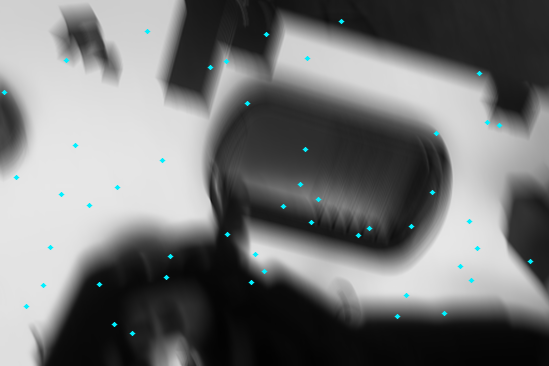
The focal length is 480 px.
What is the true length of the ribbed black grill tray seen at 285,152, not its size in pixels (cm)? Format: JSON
{"estimate_cm": 25.7}
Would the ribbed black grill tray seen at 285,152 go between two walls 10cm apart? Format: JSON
{"estimate": false}
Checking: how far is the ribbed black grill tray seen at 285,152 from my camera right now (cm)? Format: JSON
{"estimate_cm": 53.1}
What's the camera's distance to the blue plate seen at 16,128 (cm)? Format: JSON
{"estimate_cm": 50.3}
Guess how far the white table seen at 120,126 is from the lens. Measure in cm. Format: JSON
{"estimate_cm": 51.8}
